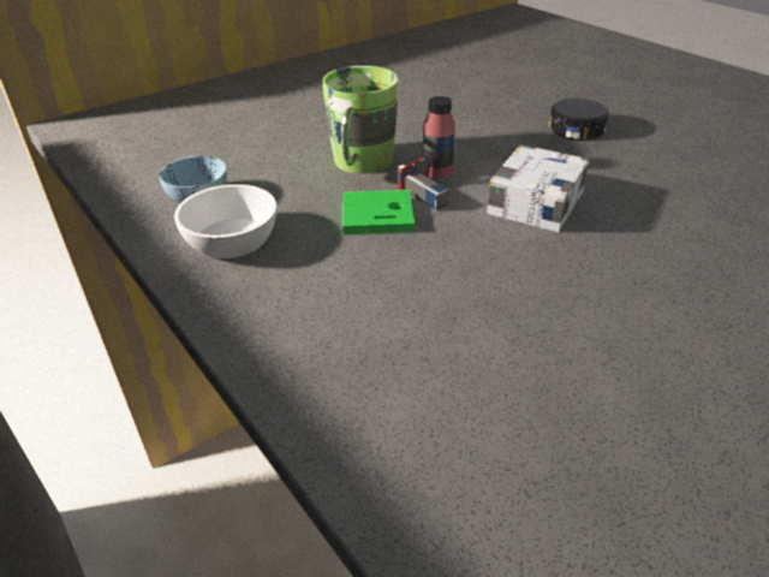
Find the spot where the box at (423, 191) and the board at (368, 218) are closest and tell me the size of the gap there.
6 millimetres
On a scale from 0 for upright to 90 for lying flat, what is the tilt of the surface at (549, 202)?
0 degrees
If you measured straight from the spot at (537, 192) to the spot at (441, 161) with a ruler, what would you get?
161 millimetres
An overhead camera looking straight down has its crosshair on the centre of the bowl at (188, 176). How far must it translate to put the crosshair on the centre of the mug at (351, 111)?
237 millimetres
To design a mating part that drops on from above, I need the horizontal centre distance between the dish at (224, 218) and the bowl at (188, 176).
115 millimetres
